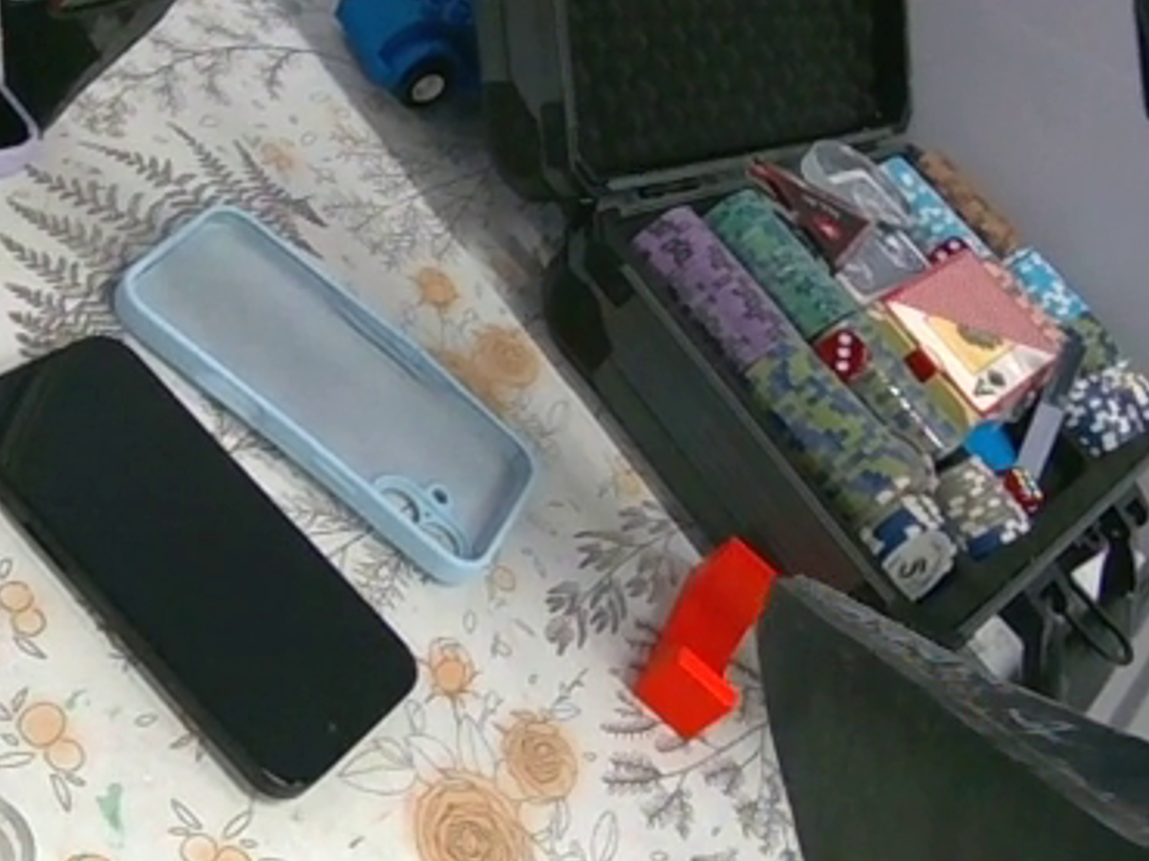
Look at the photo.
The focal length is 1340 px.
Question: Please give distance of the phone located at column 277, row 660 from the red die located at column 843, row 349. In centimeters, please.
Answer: 27.0cm.

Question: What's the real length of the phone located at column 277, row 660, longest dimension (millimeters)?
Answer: 147mm.

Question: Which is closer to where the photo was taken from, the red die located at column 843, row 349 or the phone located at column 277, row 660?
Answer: The phone.

